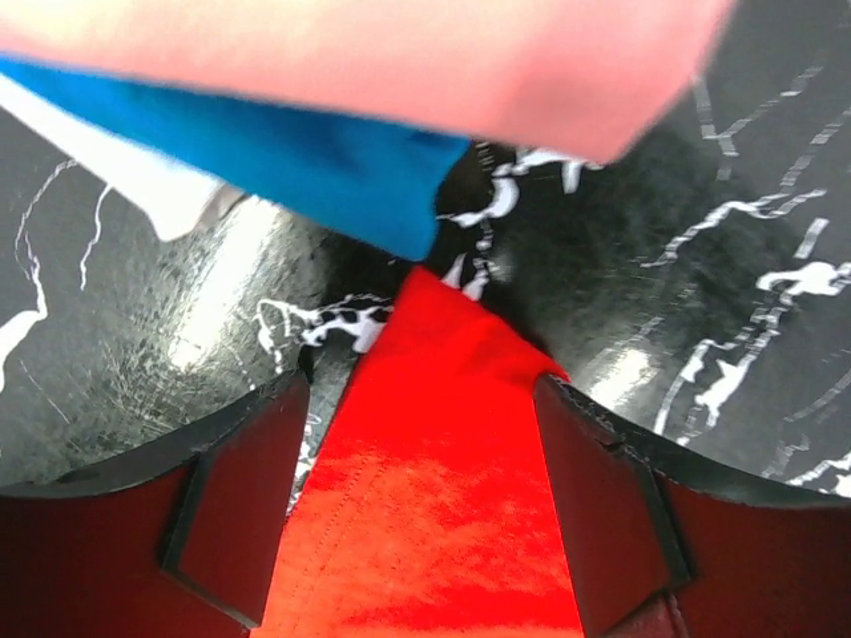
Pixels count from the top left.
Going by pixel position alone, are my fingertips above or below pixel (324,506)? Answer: above
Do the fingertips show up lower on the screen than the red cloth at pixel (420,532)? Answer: no
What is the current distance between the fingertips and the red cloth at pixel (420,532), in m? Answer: about 0.057 metres
